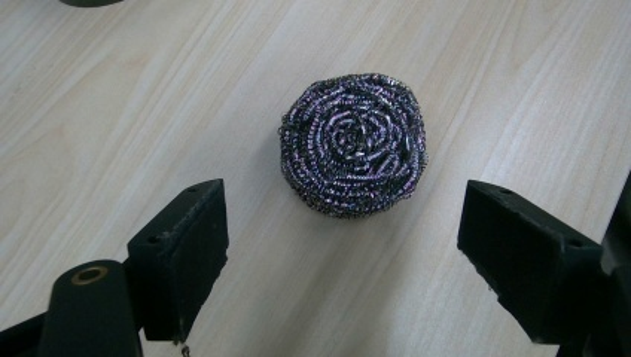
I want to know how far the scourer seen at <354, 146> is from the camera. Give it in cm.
~11.7 centimeters
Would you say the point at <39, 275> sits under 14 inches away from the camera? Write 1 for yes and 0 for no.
1
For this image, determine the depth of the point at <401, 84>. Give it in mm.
~126 millimeters
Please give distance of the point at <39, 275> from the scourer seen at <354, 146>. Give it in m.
~0.155 meters
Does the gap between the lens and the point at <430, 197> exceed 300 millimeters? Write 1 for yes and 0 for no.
0
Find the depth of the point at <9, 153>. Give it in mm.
~159 millimeters
